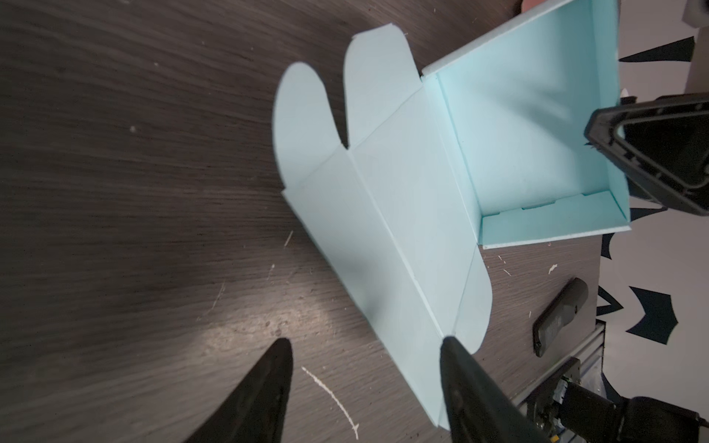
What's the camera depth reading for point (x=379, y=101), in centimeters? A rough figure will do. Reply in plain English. Maybe 15 cm.
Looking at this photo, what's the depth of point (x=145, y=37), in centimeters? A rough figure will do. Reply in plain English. I'd estimate 10 cm.
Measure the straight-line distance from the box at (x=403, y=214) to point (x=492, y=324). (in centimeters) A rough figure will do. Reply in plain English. Roughly 22 cm in a straight line.
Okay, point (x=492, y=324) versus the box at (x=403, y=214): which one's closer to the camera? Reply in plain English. That would be the box at (x=403, y=214).
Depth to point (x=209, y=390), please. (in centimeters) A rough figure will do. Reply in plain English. 12 cm or so.
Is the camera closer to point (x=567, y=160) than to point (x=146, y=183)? nope
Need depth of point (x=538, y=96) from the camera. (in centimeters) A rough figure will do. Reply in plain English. Around 19 cm.
